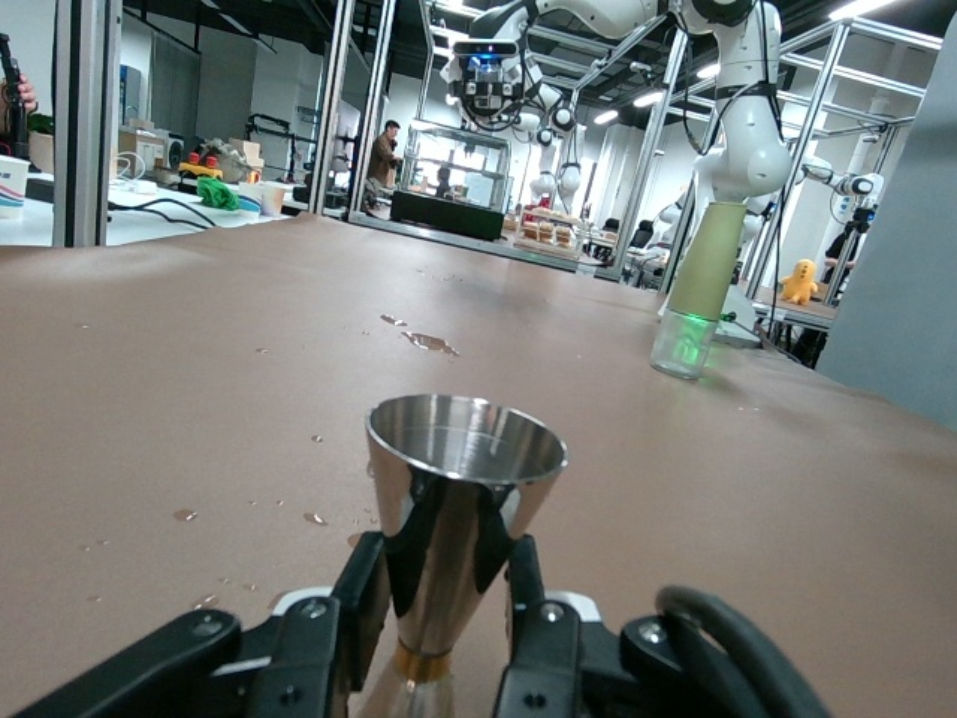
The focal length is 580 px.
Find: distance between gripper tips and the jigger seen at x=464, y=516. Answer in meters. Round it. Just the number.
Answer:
0.05
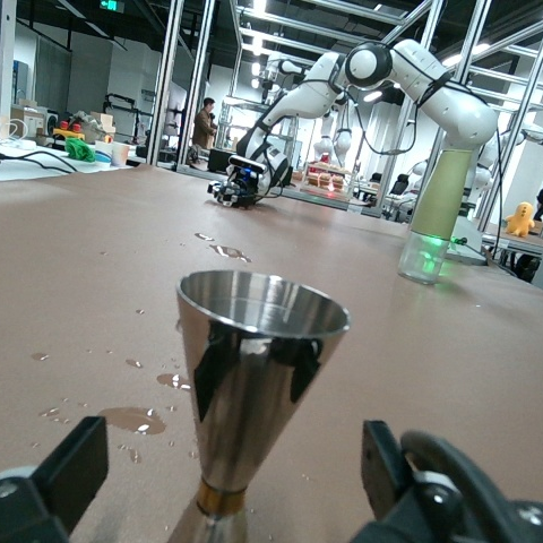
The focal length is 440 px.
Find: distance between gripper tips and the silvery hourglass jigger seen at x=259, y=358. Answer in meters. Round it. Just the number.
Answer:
0.08
